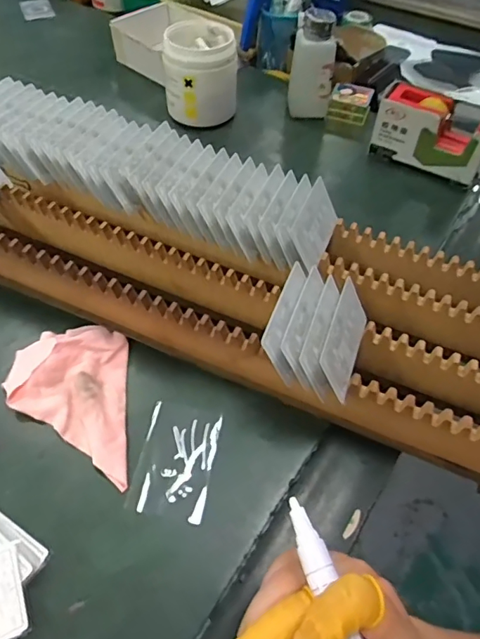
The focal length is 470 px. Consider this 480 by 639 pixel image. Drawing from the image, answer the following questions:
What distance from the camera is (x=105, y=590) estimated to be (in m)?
0.322

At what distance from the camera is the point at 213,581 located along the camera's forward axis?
0.335m

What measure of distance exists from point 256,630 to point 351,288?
23.4 centimetres

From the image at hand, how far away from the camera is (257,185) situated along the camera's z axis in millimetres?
428

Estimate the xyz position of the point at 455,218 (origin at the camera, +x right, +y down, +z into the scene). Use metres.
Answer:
(0.254, -0.119, 0.548)

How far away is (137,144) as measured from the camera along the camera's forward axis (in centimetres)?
44.8

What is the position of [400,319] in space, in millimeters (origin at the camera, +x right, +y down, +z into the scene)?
(148, 0, 432)

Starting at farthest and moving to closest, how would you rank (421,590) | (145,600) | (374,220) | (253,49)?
1. (421,590)
2. (253,49)
3. (374,220)
4. (145,600)

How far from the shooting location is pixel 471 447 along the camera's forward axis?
353 millimetres

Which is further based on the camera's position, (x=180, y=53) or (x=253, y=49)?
(x=253, y=49)

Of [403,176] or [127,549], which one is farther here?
[403,176]

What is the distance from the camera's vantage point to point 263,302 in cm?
40.5

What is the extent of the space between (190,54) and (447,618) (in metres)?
1.099

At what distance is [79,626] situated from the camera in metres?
0.309

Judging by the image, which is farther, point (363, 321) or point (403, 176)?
point (403, 176)

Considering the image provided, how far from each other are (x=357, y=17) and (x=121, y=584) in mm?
816

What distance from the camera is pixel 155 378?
0.415 metres

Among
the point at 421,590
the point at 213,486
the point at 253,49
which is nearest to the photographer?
the point at 213,486

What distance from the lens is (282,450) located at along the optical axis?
15.03 inches

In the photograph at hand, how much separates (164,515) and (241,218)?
24.4 cm

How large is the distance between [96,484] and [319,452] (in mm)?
176

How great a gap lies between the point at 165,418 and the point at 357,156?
42.0 cm

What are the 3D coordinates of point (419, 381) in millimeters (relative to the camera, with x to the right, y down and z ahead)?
(152, 52, 400)
